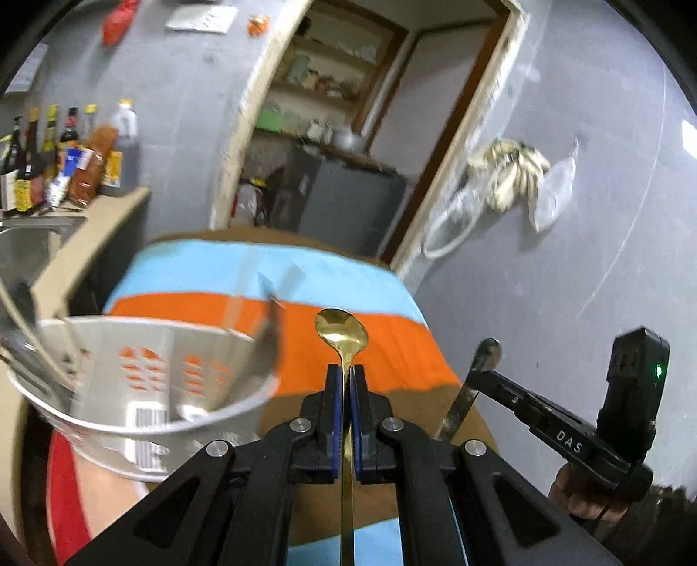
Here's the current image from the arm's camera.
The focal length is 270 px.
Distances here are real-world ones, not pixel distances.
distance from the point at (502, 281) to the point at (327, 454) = 895 mm
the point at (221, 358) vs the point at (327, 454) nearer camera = the point at (327, 454)
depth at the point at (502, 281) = 780 mm
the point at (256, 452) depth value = 68 mm
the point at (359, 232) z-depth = 1343 mm
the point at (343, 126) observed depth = 1757 mm
